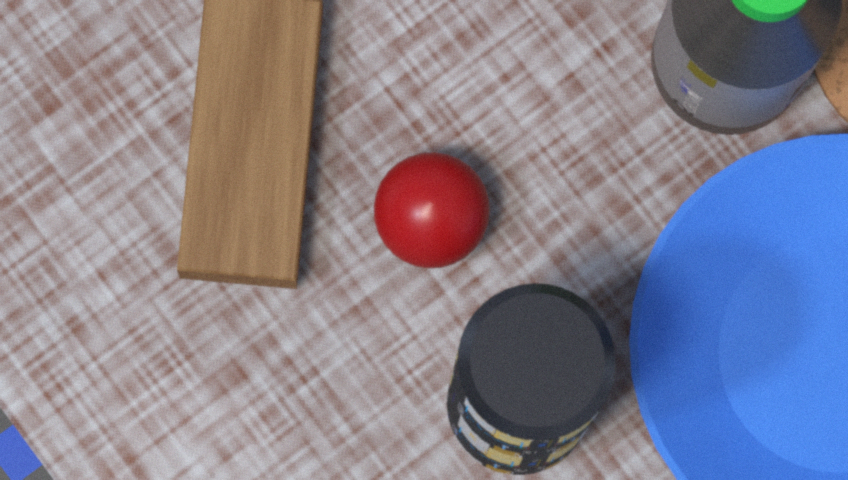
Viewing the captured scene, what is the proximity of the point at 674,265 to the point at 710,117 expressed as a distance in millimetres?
56

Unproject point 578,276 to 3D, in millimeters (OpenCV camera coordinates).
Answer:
(58, 14, 1316)

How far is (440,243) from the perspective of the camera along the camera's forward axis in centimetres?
127.9

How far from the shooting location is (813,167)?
4.283ft

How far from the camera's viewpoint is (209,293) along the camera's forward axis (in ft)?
4.303

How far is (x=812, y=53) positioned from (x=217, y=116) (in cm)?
22.4

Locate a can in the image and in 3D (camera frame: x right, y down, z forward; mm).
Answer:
[529, 378], at (35, 46, 1174)

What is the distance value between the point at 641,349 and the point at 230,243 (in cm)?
15.5

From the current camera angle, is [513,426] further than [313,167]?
No

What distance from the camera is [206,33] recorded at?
1303 mm

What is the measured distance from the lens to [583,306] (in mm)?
1180

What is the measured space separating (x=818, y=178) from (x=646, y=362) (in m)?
0.096

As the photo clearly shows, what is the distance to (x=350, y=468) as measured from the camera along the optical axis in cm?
130.2

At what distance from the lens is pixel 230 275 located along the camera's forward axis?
50.85 inches

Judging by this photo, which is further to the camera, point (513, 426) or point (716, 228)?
point (716, 228)

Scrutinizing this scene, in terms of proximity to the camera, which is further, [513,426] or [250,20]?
[250,20]

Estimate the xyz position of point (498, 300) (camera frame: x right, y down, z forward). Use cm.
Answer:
(2.5, 2.0, 117.9)

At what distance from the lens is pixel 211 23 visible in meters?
1.304

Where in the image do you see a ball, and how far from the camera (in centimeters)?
[431, 210], 127.5 centimeters
